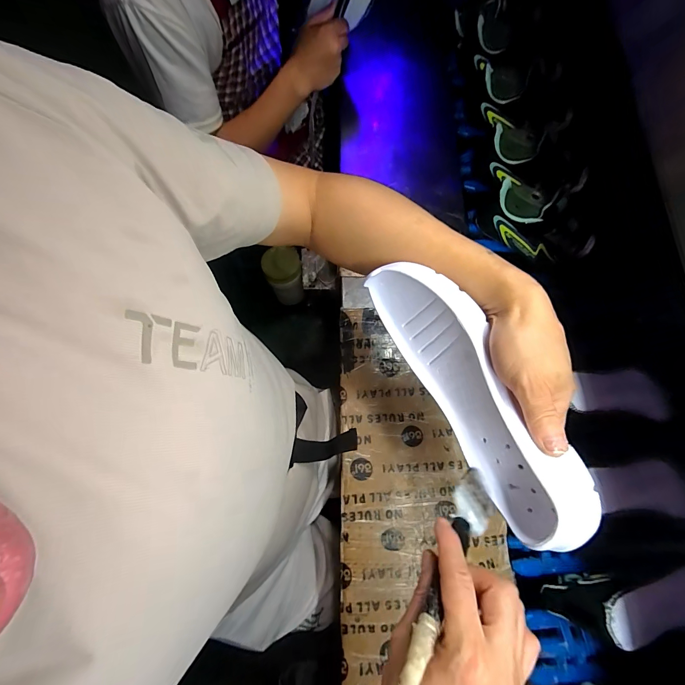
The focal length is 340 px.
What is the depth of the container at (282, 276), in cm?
69.6
